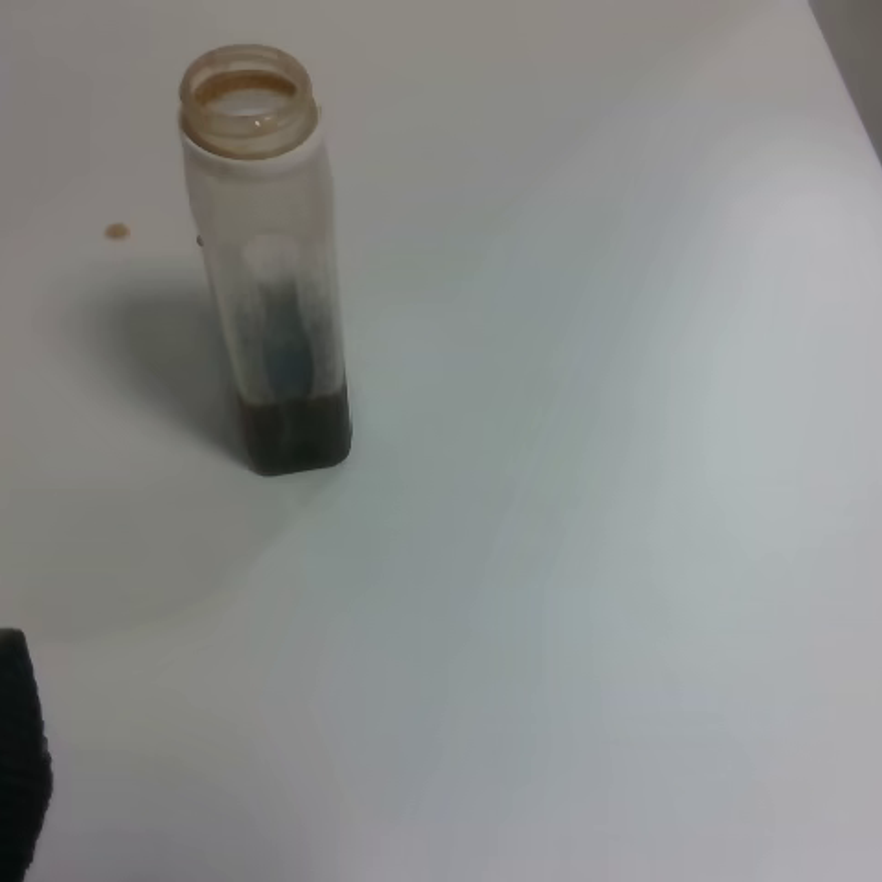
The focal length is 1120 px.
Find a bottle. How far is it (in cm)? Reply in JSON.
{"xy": [263, 258], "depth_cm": 32.4}
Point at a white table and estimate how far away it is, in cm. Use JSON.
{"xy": [669, 462], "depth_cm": 42.8}
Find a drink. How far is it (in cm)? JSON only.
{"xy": [293, 430], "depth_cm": 38.8}
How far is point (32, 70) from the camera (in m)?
0.540
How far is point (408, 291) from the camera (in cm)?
47.1
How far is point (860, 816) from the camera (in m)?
0.349
